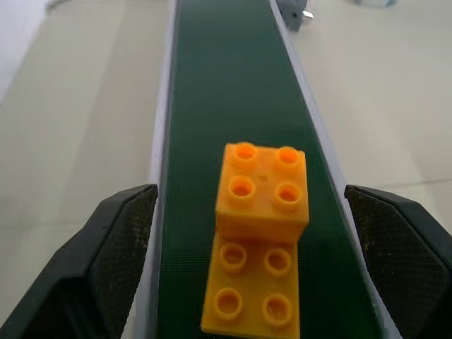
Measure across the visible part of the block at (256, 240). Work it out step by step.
Real span ≈ 2.6 cm
Edges: (214, 236), (296, 244)
Span in the image = √((296 − 214)² + (244 − 236)²) = 82 px
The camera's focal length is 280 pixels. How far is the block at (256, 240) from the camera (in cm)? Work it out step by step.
Distance from the camera = focal length × real span / span in the image = 280 × 2.6 / 82 = 8.9 cm
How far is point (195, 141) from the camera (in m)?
0.127
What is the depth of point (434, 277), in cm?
5.8
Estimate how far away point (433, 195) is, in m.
0.211
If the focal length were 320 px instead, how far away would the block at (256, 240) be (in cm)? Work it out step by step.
Distance from the camera = focal length × real span / span in the image = 320 × 2.6 / 82 = 10.1 cm
